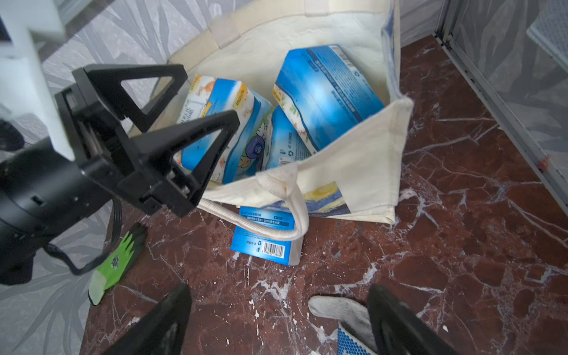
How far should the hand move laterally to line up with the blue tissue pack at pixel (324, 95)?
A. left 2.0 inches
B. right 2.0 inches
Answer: B.
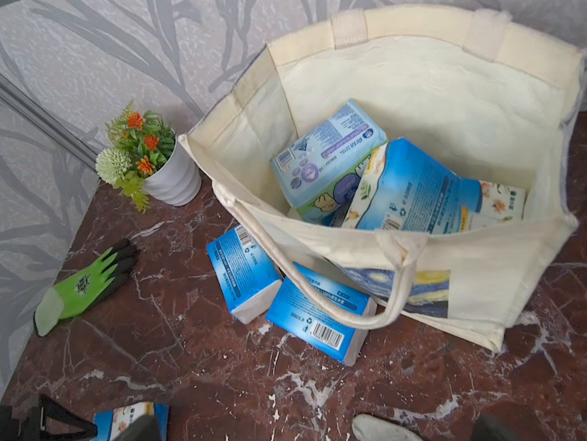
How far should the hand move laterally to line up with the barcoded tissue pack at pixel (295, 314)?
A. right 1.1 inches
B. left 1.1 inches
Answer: B.
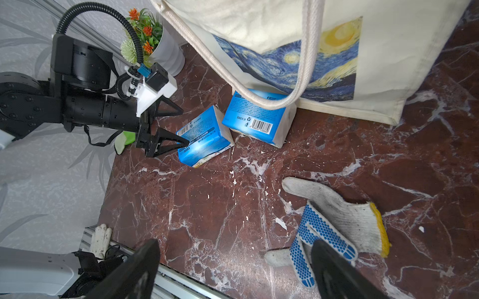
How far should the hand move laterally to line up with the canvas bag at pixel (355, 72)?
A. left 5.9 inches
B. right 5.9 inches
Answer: B.
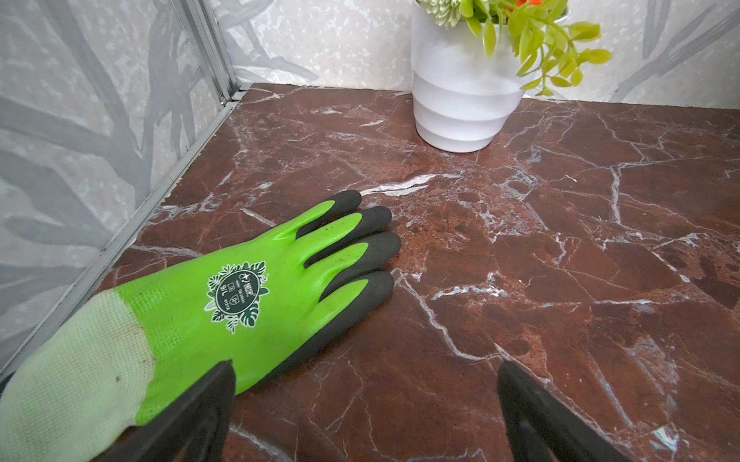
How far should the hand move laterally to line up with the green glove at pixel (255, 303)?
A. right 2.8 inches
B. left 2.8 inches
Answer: B.
